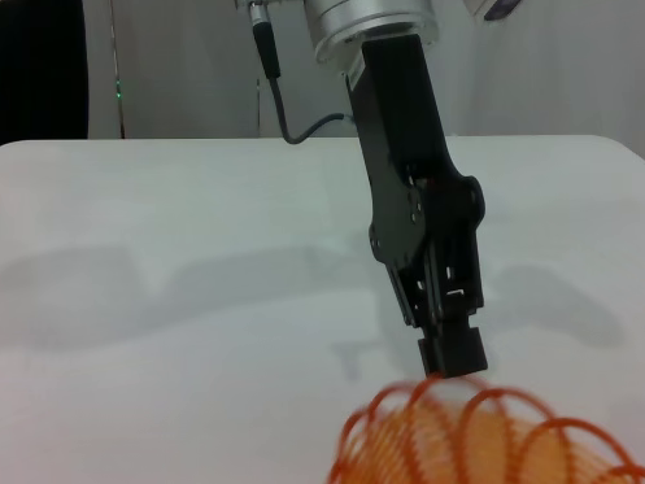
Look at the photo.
* **camera-to-pixel (161, 3) distance (millimetres):** 1320
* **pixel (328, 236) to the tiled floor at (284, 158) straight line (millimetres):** not in view
